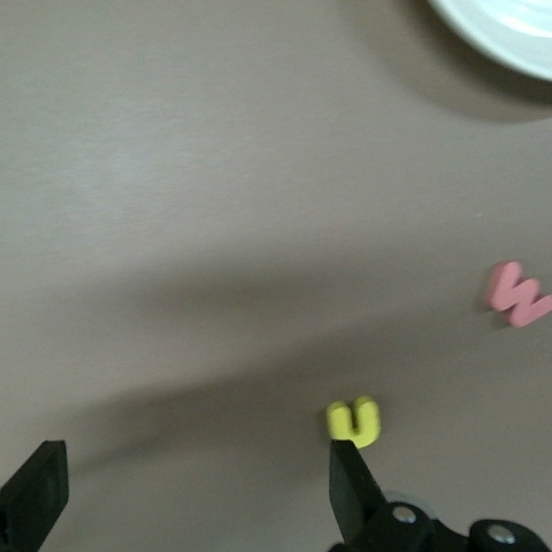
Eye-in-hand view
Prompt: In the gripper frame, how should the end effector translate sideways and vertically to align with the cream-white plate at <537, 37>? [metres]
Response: right: 0.154 m, up: 0.171 m

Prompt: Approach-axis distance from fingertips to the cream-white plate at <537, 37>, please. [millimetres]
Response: 57 mm

